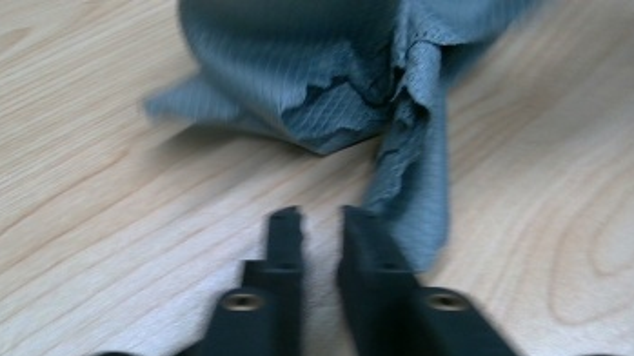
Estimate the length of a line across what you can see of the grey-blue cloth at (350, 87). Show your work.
Actual size ~ 8.0 cm
Edges: (182, 23), (443, 123)
Apparent size = sqrt((443 - 182)**2 + (123 - 23)**2) = 280 px
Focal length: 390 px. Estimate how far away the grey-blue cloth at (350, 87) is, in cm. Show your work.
Distance from the camera = focal length * actual size / apparent size = 390 * 8.0 / 280 = 11.1 cm
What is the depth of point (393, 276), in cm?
7.2
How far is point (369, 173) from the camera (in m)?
0.12
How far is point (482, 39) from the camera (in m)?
0.14
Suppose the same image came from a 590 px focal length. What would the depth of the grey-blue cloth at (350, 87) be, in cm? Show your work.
Distance from the camera = focal length * actual size / apparent size = 590 * 8.0 / 280 = 16.9 cm
